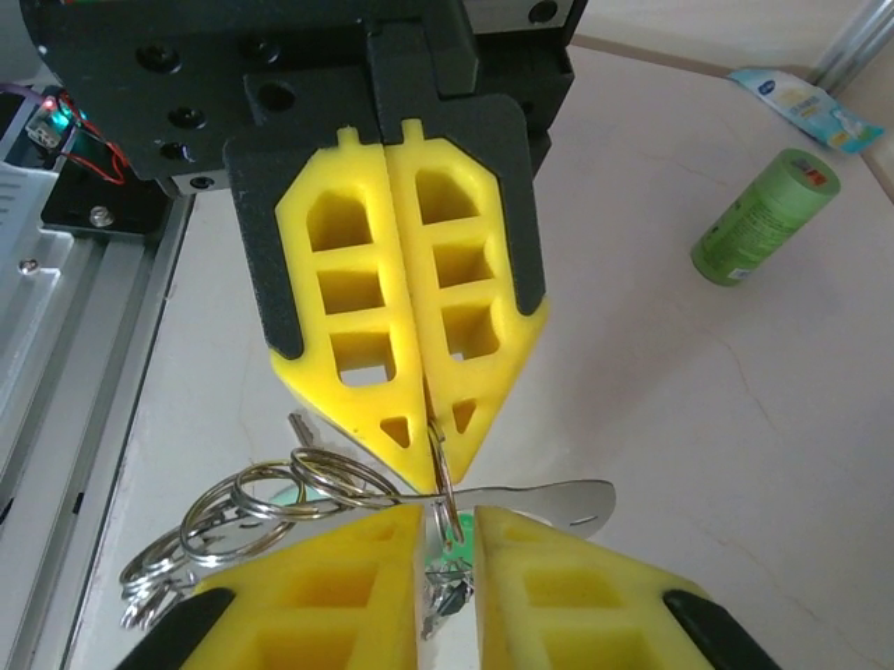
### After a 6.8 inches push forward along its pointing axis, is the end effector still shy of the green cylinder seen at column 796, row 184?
yes

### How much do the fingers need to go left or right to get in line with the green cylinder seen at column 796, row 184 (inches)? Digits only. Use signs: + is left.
-9.5

